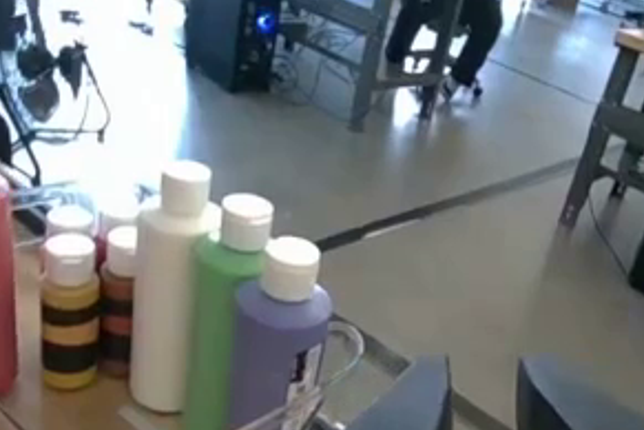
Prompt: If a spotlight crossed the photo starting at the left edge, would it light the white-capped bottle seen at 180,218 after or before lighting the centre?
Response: Before

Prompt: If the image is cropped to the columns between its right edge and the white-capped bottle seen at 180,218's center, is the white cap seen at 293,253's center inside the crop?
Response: Yes

